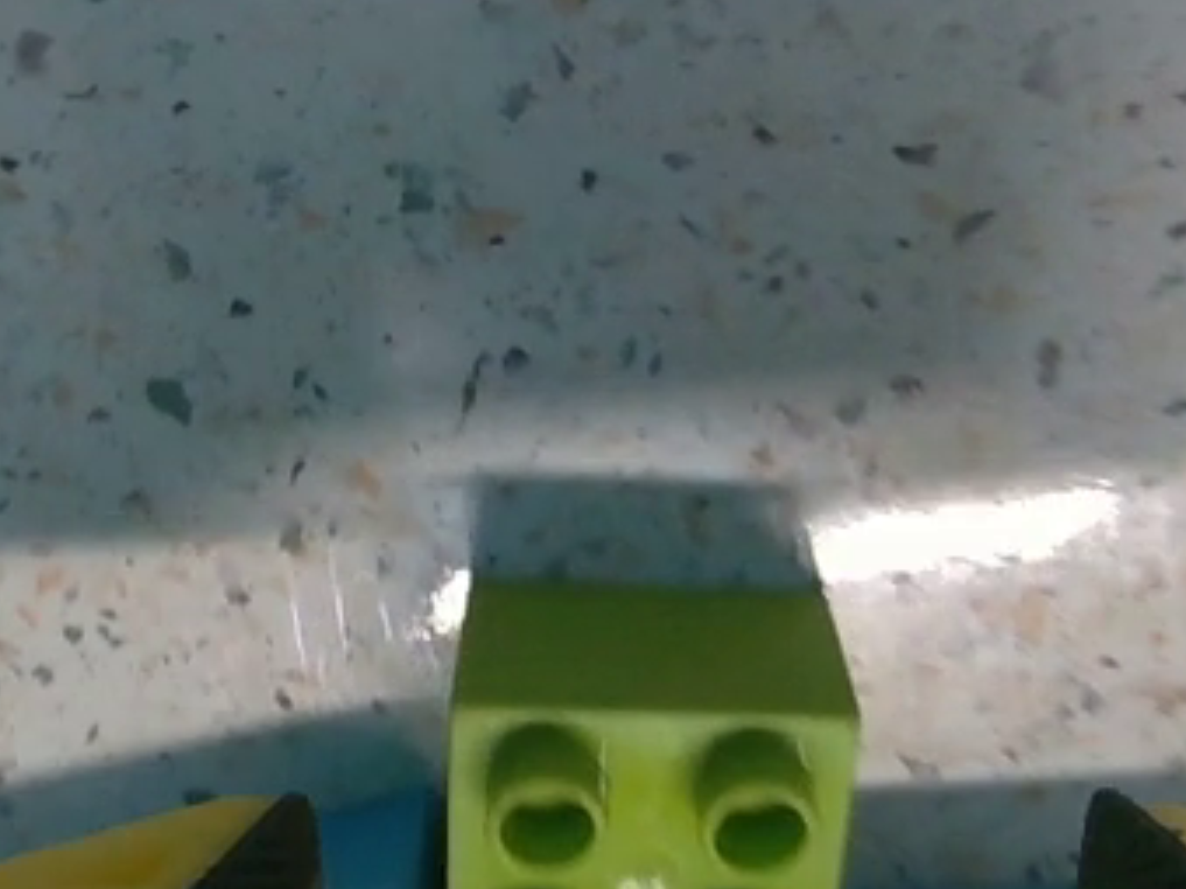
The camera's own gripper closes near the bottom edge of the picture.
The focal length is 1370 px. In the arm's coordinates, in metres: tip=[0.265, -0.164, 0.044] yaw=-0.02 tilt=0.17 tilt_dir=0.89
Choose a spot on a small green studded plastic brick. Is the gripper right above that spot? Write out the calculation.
Small green studded plastic brick: pixel (652, 740)
Spot straight below the gripper: (689, 773)
Offset right in the image ≈ -0.002 m
Offset up in the image ≈ 0.002 m
Image right, in the arm's axes = (cos(yaw), sin(yaw)) = (cos(-0.02), sin(-0.02)) = (1.000, -0.020)
Image up, in the arm's axes = (-sin(yaw), cos(yaw)) = (0.020, 1.000)
Move = offset right × image right + offset up × image up = -0.002 × (1.000, -0.020) + 0.002 × (0.020, 1.000) = (-0.002, 0.002) m
New position = tip + move = (0.265, -0.164) + (-0.002, 0.002) = (0.263, -0.162) m
Distance to move = √((-0.002)² + 0.002²) = 0.003 m
Lined up (within 0.02 m)? 0.003 < 0.02, so yes
